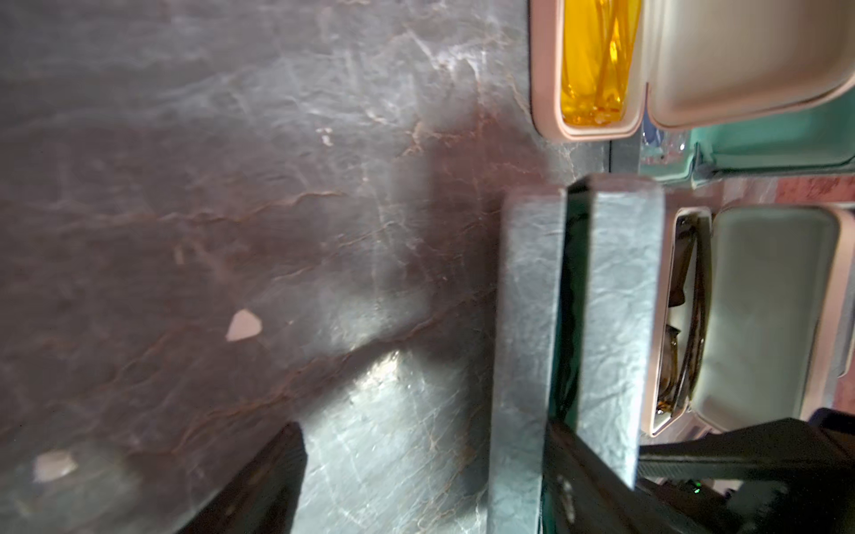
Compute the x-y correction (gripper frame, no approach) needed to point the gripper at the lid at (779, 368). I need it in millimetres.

Aligning the claw with the lid at (779, 368) in the gripper's own frame takes 243 mm right and 64 mm down.

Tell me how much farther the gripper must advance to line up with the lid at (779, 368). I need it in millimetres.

91 mm.

